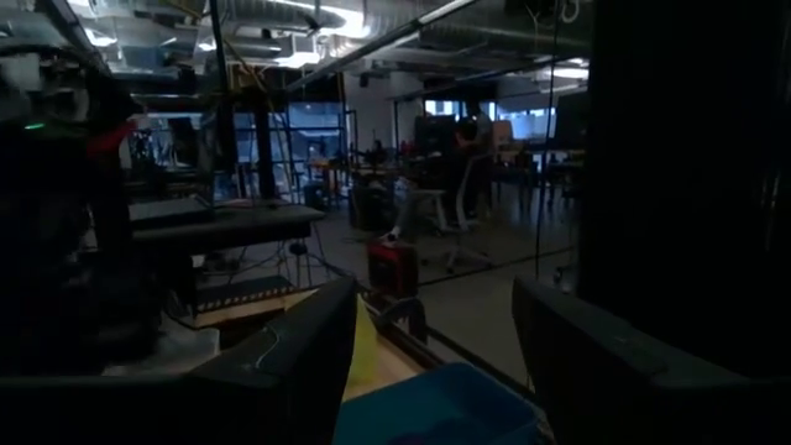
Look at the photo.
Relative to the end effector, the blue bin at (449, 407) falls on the right.
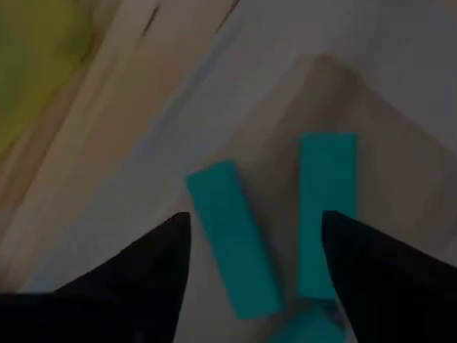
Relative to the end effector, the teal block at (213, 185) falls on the left.
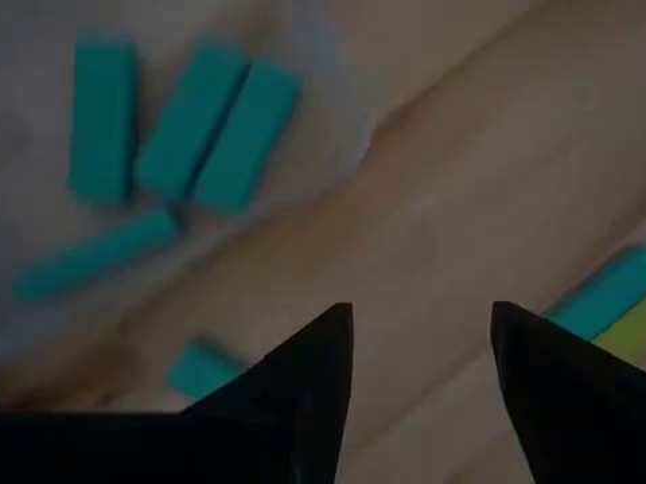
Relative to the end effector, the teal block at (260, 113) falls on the left.
